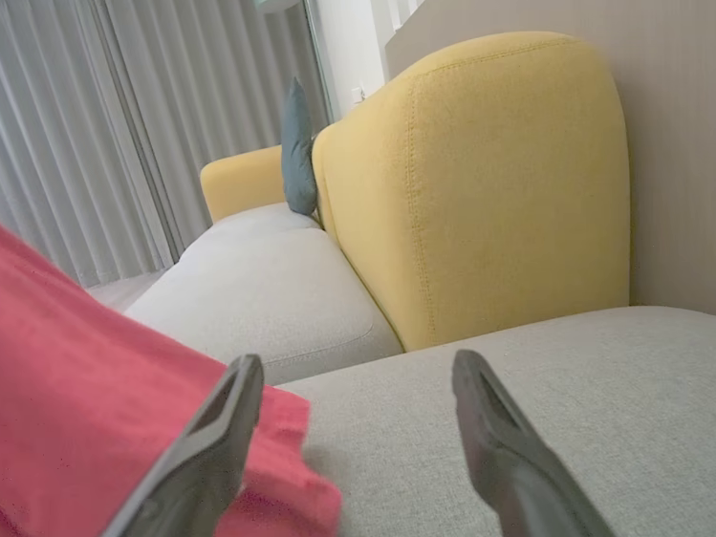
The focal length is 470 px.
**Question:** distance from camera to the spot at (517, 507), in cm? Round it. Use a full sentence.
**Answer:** The spot at (517, 507) has a depth from the camera of 7 centimetres.

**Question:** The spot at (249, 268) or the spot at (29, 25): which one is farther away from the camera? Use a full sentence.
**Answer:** Between the spot at (249, 268) and the spot at (29, 25), the greater distance from the camera belongs to the spot at (29, 25).

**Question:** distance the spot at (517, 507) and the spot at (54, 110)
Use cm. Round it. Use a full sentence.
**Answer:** The real-world distance between the spot at (517, 507) and the spot at (54, 110) is approximately 419 centimetres.

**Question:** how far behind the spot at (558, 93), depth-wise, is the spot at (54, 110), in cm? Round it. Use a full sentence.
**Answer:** The camera's distance to the spot at (54, 110) is greater than its distance to the spot at (558, 93) by 287 centimetres.

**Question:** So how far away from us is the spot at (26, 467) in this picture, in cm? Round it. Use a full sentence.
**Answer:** Relative to the camera, the spot at (26, 467) sits at a depth of 21 centimetres.

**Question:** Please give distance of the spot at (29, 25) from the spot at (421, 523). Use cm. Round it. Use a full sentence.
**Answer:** The spot at (29, 25) and the spot at (421, 523) sit about 424 centimetres from each other.

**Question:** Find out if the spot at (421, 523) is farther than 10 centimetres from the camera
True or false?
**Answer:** True

